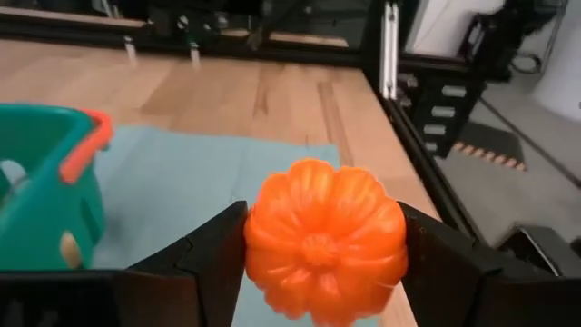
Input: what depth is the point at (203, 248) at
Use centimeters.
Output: 6.9
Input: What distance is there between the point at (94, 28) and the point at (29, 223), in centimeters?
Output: 57.0
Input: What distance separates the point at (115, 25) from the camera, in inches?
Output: 22.3
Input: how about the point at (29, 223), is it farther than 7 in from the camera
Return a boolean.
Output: False
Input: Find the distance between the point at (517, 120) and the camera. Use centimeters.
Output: 248.2
